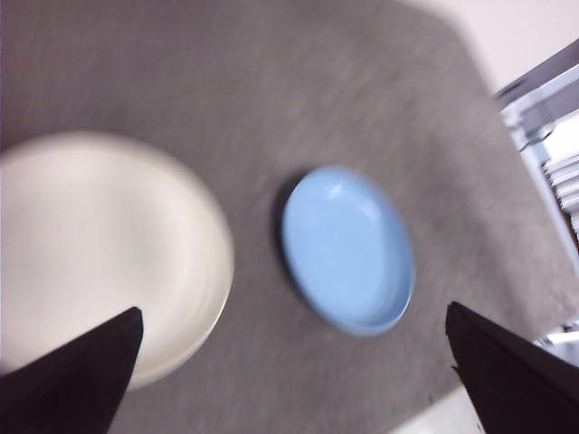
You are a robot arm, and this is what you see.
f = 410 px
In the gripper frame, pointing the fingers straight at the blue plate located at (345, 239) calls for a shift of 2 in right and 5 in down.
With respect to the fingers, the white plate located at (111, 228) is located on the left.
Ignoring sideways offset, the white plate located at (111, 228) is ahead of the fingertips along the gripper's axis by 9 in.
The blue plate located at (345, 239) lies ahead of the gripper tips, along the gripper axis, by 14 in.
